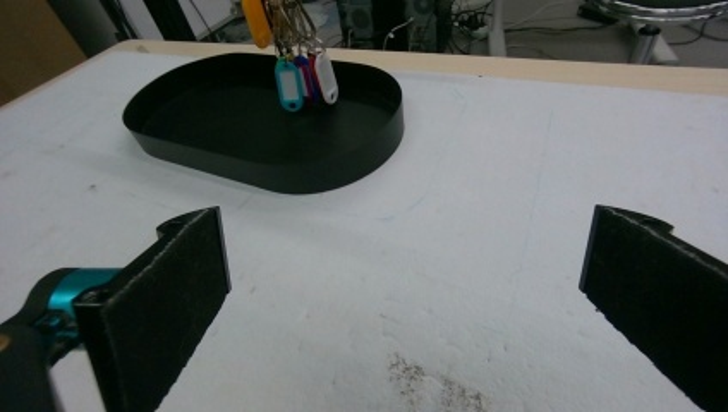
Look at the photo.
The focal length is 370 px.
Is the point at [459, 242] less than 10 centimeters from the camera?
a: Yes
b: No
Answer: b
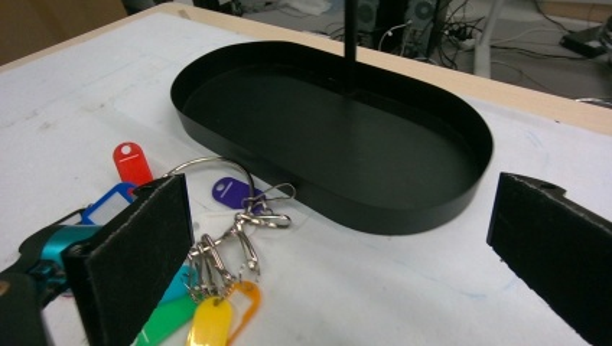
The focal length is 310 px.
Is the point at [189, 327] less than 30 centimeters from the camera?
a: Yes
b: No
Answer: a
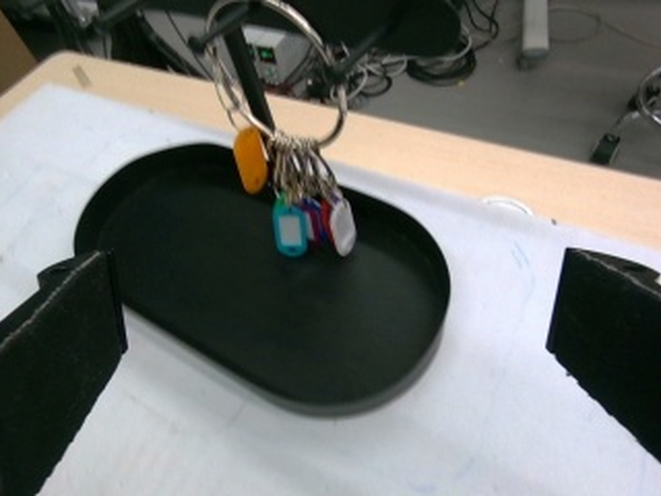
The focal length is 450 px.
Is the point at [75, 218] less than 53 centimeters from the camera?
a: Yes
b: No
Answer: a
